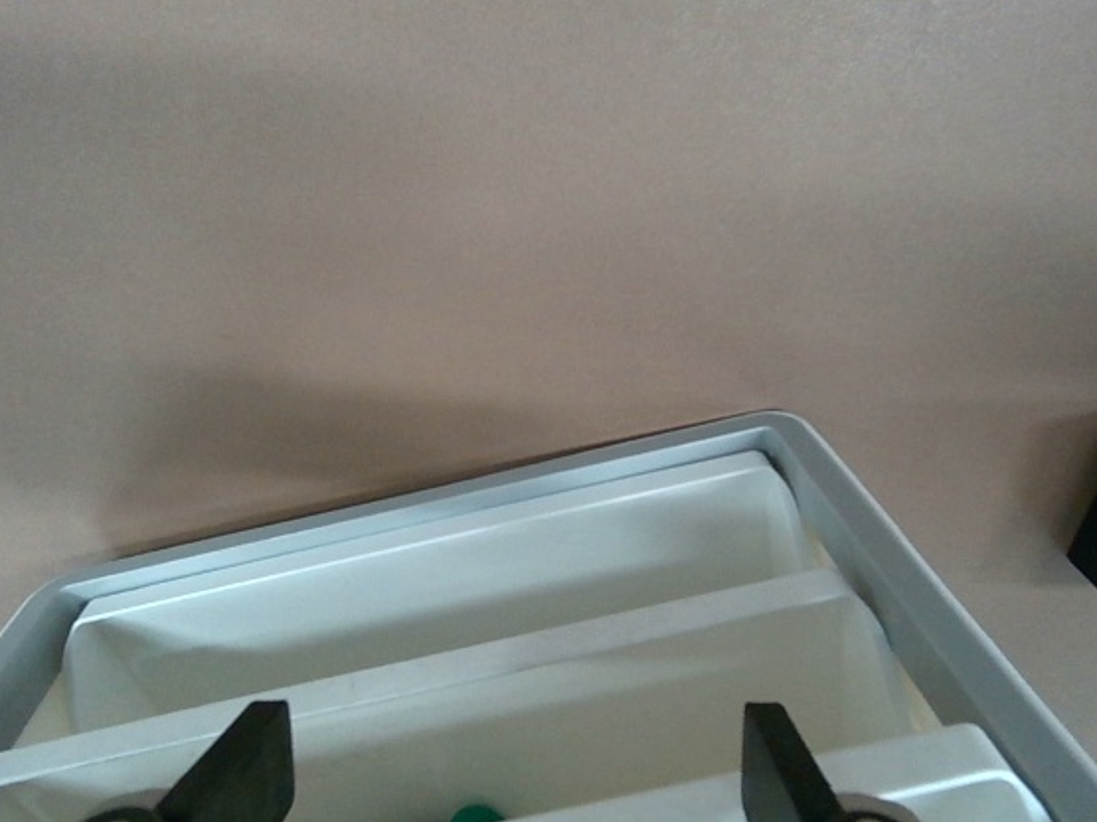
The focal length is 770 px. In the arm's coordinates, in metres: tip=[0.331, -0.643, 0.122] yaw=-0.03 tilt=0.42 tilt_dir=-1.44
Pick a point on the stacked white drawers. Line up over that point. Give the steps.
Stacked white drawers: at (461, 666)
Where the gripper would land: (509, 461)
Error right in the image ≈ -0.015 m
Error up in the image ≈ -0.019 m
Image right, in the arm's axes = (cos(yaw), sin(yaw)) = (cos(-0.03), sin(-0.03)) = (1.000, -0.030)
Image up, in the arm's axes = (-sin(yaw), cos(yaw)) = (0.030, 1.000)
Move = error right × image right + error up × image up = -0.015 × (1.000, -0.030) + (-0.019) × (0.030, 1.000) = (-0.016, -0.019) m
Goal = tip + move = (0.331, -0.643) + (-0.016, -0.019) = (0.315, -0.662) m
Distance to move = √((-0.016)² + (-0.019)²) = 0.025 m
Lined up before moving (within 0.02 m)? 0.025 ≥ 0.02, so no
